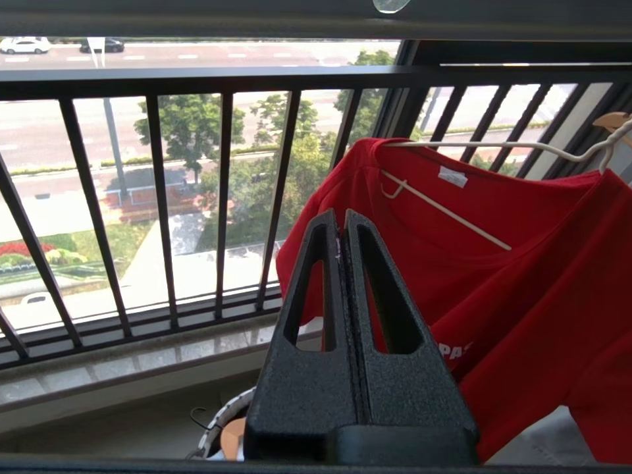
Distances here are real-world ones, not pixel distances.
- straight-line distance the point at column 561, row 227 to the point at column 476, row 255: 0.074 m
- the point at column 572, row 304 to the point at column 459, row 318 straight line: 0.094 m
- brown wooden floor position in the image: no brown wooden floor in this image
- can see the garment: yes
